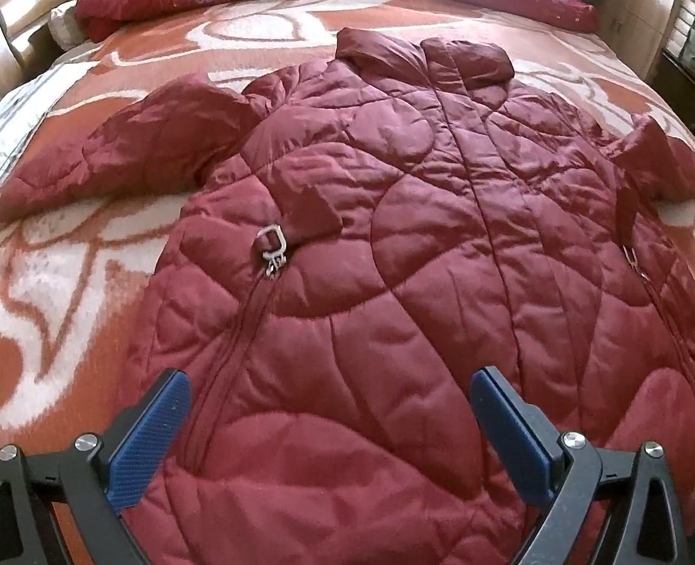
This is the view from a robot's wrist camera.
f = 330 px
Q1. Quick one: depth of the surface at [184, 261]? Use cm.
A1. Close to 21.2 cm.

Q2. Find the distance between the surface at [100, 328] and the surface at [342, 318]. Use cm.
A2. About 20.0 cm.

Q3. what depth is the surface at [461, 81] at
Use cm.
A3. It's about 34.9 cm away.

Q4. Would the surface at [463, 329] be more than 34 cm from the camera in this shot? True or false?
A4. false

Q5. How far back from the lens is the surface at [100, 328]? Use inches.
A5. I'd say 8.5 in.

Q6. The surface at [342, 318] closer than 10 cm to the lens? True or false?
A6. false

